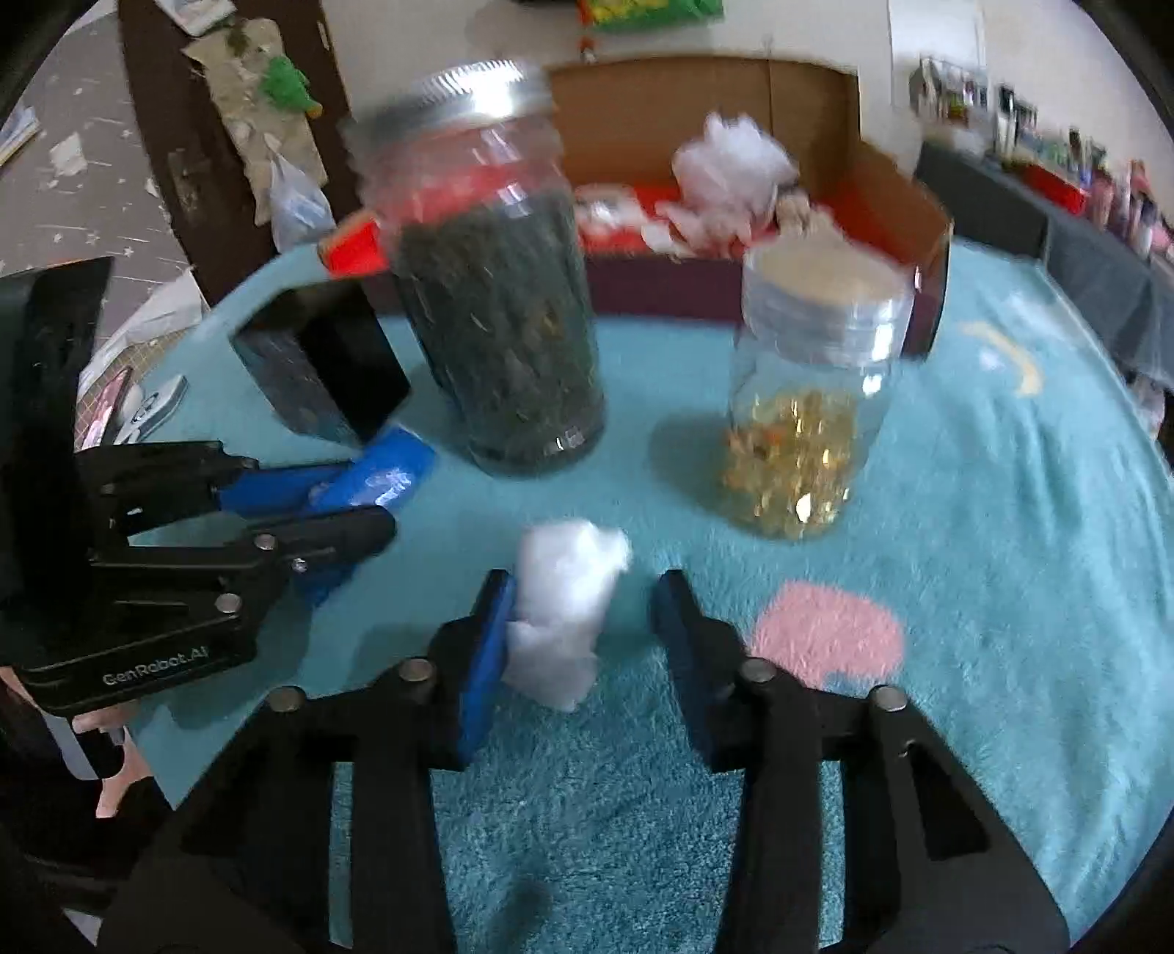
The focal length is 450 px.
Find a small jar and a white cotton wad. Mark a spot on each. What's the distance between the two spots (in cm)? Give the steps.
Small jar: at (470, 197), depth ≈ 9.0 cm
White cotton wad: at (569, 568), depth ≈ 11.2 cm
Gap across the image ≈ 9.2 cm
Depth gap = 11.2 - 9.0 = 2.2 cm
Distance = sqrt(gap across the image^2 + depth gap^2) = sqrt(9.2^2 + 2.2^2) = 9.5 cm
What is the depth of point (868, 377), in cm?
8.5
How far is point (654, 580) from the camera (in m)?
0.13
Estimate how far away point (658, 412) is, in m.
0.17
